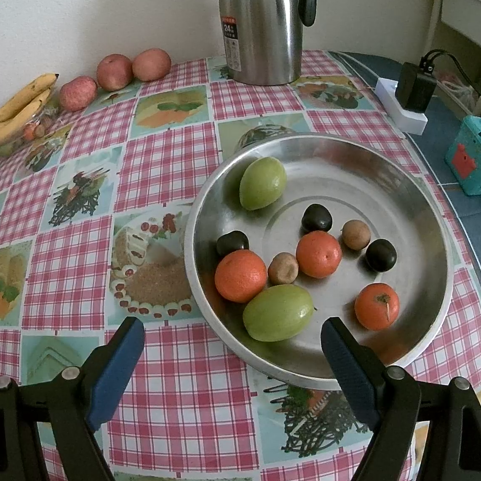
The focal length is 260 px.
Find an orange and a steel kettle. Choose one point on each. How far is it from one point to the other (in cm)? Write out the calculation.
Orange: pixel (240, 278), depth ≈ 18.1 cm
Steel kettle: pixel (265, 46), depth ≈ 28.6 cm
Gap in the image plane ≈ 32.0 cm
Depth gap = 28.6 - 18.1 = 10.5 cm
Straight-line distance = √(gap in the image plane² + depth gap²) = √(32.0² + 10.5²) = 33.7 cm
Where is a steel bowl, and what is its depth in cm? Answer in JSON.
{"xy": [336, 173], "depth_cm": 24.8}
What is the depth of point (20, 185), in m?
0.319
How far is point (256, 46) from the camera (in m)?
0.289
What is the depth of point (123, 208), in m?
0.263
